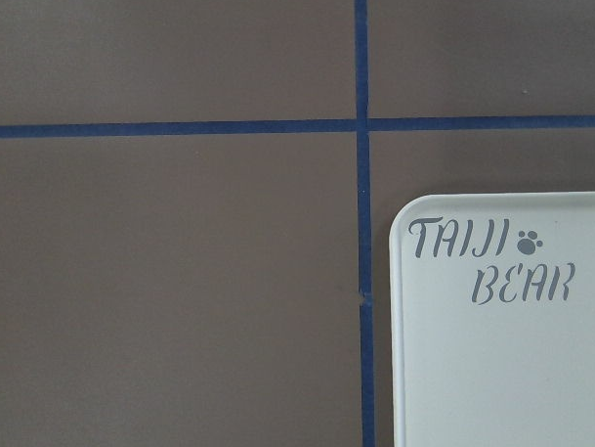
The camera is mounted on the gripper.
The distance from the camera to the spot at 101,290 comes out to 35.9cm.
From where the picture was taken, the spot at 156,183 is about 35.9cm away.
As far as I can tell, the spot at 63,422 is 35.9cm from the camera.
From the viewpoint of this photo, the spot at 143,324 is 35.8cm away.
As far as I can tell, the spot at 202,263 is 35.8cm from the camera.
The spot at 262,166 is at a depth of 35.7cm.
